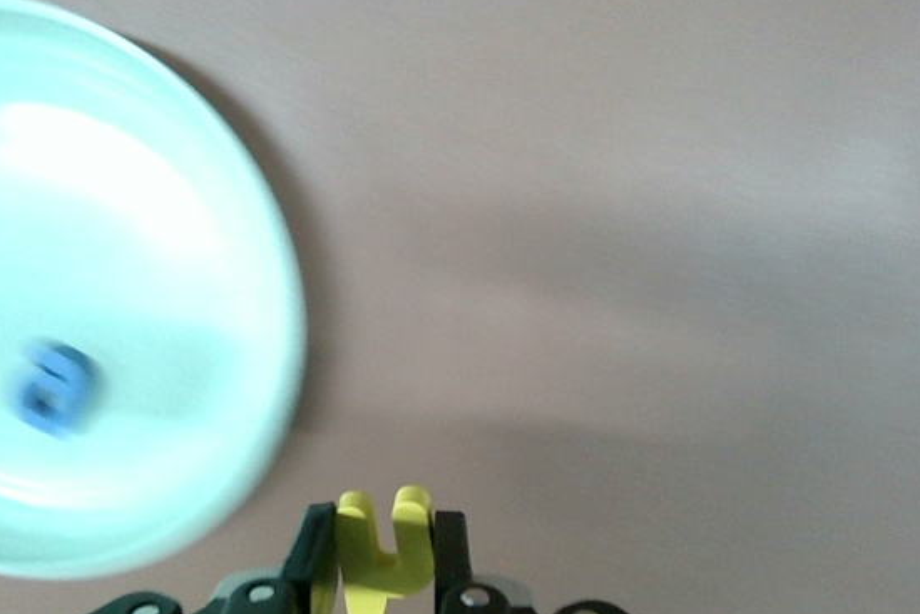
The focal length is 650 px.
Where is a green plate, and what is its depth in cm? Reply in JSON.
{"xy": [136, 246], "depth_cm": 23.3}
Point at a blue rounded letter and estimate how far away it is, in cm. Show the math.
Location: (54, 387)
Opposite edges: (38, 429), (77, 351)
Size in the image = sqrt((77 - 38)^2 + (429 - 351)^2) = 87 px
True size: about 3.4 cm
Depth = focal length * true size / size in the image = 650 * 3.4 / 87 = 25.4 cm
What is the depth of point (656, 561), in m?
0.26
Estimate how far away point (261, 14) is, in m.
0.22
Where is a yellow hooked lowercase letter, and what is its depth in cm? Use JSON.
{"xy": [370, 556], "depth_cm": 14.9}
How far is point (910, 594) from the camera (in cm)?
26.3
